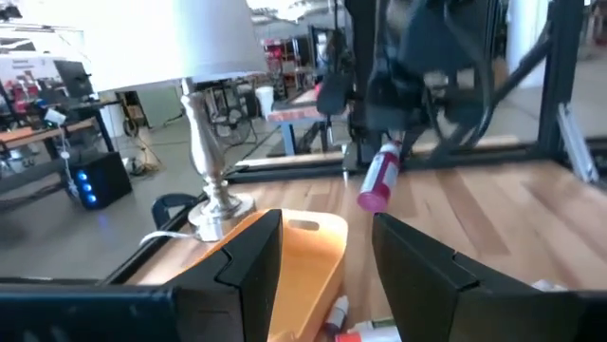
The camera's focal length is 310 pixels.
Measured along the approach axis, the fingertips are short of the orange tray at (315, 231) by 0.27 m.
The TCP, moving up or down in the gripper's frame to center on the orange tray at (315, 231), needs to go 0.16 m down.
